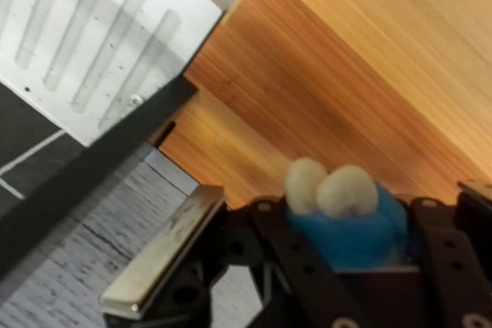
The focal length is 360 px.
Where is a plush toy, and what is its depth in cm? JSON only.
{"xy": [347, 214], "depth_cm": 12.1}
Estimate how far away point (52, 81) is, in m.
0.202
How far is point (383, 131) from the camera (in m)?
0.170
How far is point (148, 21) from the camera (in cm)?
17.2
